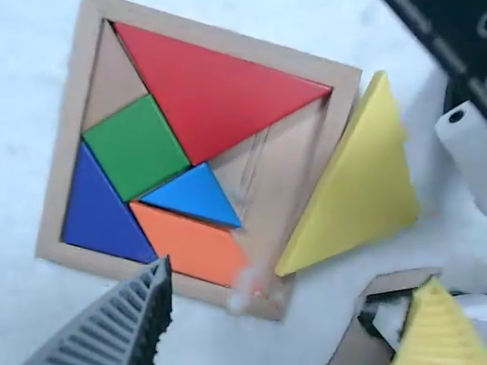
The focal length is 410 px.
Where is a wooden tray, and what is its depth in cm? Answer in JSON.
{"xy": [61, 155], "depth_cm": 18.2}
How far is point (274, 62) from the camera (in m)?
0.17
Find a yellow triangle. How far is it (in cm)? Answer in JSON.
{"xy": [355, 191], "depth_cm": 17.6}
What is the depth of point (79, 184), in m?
0.18
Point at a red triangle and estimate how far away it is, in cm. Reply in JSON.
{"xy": [210, 85], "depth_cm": 17.4}
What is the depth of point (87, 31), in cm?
17.1
